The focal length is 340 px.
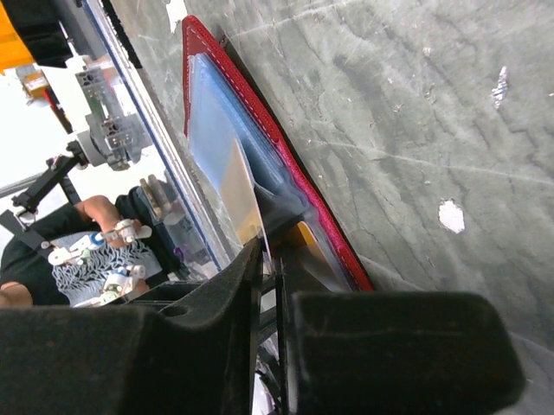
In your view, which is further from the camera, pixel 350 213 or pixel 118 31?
pixel 118 31

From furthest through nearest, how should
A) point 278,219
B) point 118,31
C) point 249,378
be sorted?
point 118,31, point 278,219, point 249,378

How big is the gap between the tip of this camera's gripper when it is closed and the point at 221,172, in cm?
5.2

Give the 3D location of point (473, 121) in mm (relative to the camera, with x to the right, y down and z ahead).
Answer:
(35, -15, 62)

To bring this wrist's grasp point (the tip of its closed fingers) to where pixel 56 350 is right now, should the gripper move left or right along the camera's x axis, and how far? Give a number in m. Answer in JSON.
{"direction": "left", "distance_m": 0.018}

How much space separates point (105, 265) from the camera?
43.00 inches

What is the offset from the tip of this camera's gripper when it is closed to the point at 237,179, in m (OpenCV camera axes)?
(-0.018, -0.029, 0.006)

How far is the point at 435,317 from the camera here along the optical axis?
0.03 meters

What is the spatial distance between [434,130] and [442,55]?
1.5 cm

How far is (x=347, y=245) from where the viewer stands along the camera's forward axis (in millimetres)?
117

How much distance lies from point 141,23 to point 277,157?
0.16 metres

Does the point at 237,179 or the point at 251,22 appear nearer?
the point at 251,22

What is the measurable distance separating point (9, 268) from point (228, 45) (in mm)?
1334

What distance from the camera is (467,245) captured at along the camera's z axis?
7.5 cm

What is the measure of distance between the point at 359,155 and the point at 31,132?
3037mm

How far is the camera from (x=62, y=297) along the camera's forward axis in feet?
3.58

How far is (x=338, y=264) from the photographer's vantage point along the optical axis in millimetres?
122

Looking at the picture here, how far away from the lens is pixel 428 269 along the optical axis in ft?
0.30

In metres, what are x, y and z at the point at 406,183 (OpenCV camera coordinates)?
(0.030, -0.005, 0.083)

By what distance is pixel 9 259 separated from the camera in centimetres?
112.0

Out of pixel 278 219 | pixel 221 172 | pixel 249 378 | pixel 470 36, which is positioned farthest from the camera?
pixel 221 172

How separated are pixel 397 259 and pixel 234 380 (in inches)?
2.31

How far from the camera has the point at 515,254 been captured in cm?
6.6

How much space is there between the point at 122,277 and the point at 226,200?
1.02 meters

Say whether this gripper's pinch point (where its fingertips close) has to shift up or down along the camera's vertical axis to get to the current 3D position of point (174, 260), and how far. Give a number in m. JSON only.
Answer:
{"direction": "down", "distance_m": 0.162}

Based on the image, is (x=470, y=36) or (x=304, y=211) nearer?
(x=470, y=36)

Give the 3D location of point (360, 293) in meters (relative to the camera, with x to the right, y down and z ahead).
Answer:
(0.008, 0.009, 0.035)
